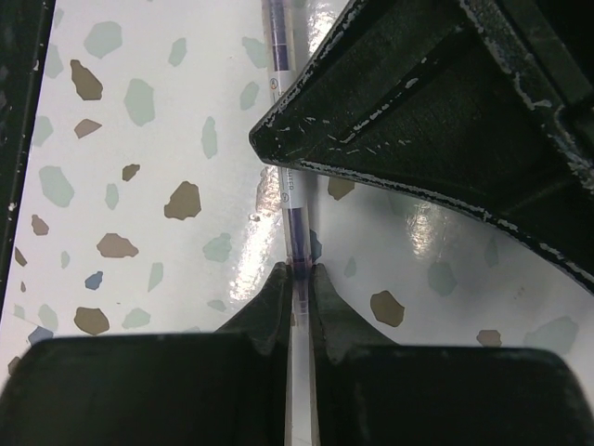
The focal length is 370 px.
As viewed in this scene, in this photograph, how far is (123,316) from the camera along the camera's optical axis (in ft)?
0.569

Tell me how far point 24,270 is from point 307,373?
14.9 centimetres

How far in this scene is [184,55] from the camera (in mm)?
151

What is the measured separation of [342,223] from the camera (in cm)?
14.9

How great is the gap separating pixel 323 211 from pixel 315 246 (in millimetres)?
15

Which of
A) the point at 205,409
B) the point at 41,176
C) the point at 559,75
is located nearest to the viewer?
the point at 205,409

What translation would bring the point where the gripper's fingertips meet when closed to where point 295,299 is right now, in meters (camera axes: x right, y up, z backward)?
(-0.002, -0.011, -0.001)

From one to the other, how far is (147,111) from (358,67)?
0.102 meters

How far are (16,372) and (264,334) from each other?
0.050 meters

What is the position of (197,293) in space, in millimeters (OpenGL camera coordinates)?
(-48, -29, -165)

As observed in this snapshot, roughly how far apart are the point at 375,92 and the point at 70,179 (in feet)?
0.484

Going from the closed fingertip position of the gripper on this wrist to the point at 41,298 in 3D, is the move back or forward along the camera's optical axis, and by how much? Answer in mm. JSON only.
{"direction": "forward", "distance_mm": 32}

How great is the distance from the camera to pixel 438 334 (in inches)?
5.83

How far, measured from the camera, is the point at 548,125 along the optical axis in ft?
0.224

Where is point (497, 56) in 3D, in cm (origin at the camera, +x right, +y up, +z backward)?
(3.7, 3.3, -6.9)

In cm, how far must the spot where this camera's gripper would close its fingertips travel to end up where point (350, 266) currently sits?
2.1

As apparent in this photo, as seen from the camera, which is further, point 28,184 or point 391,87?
point 28,184

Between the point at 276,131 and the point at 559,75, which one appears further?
the point at 276,131

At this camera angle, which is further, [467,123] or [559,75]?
[467,123]

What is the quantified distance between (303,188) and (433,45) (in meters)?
0.068

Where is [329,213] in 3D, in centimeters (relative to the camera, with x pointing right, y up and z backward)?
(1.0, 0.6, -14.9)

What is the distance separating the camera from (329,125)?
11.1 cm

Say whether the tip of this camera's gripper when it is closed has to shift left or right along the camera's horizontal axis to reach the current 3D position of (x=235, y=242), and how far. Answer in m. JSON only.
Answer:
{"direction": "left", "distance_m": 0.028}

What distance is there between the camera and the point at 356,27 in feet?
0.300

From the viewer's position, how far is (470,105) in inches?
3.32

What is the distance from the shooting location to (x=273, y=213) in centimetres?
15.4

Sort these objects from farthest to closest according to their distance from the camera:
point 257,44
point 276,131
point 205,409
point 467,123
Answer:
point 257,44, point 276,131, point 467,123, point 205,409
